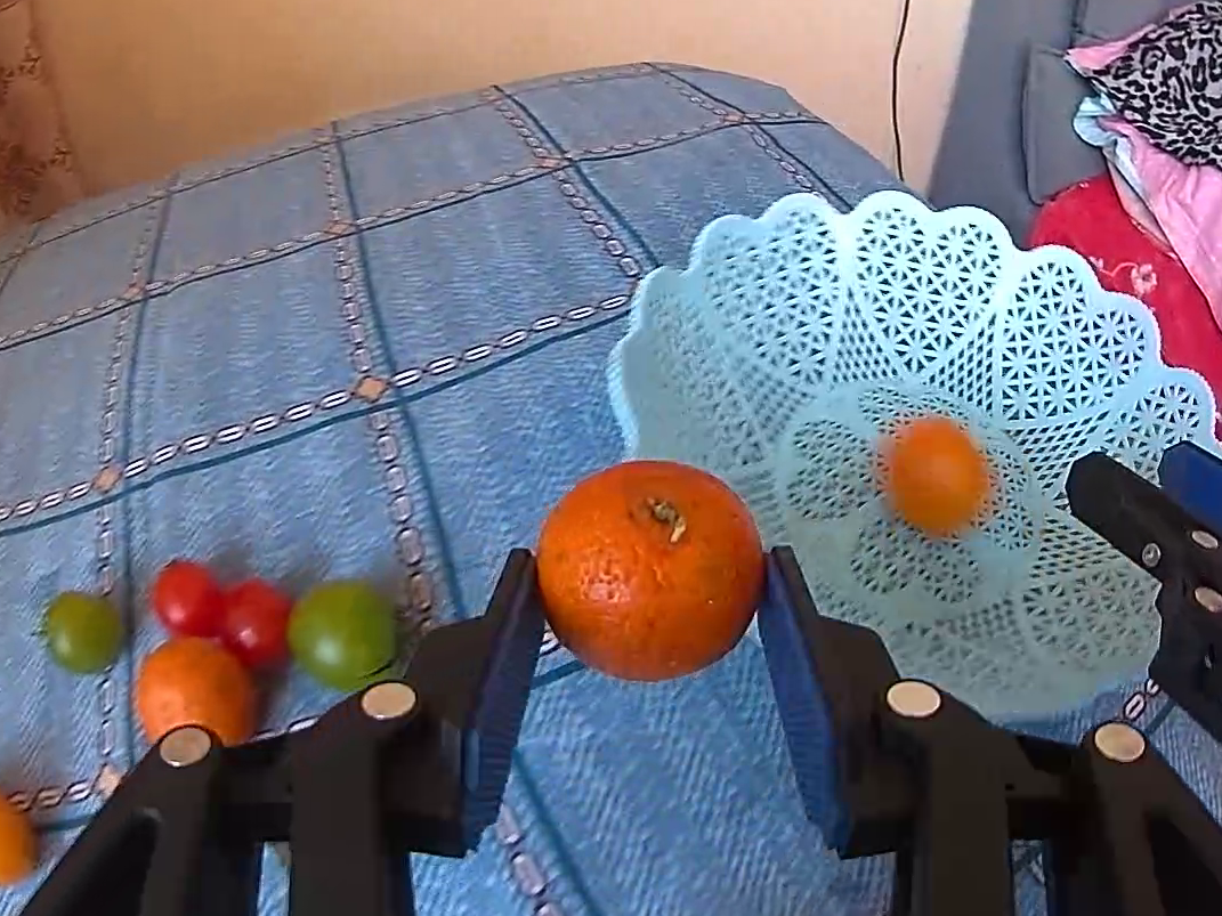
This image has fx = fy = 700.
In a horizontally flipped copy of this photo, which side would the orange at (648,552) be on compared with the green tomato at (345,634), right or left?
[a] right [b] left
b
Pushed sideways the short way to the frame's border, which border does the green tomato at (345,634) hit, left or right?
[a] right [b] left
b
